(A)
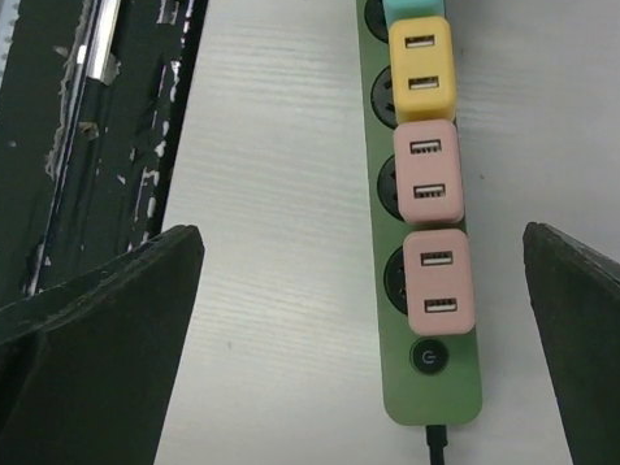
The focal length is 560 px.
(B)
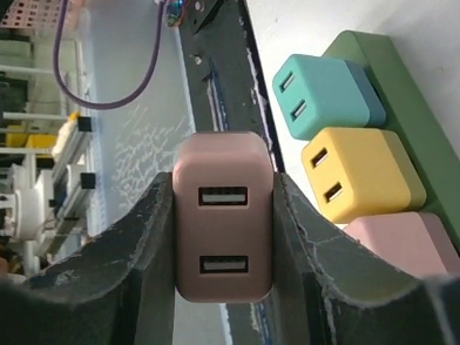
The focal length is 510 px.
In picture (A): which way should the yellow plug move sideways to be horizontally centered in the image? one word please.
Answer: Left
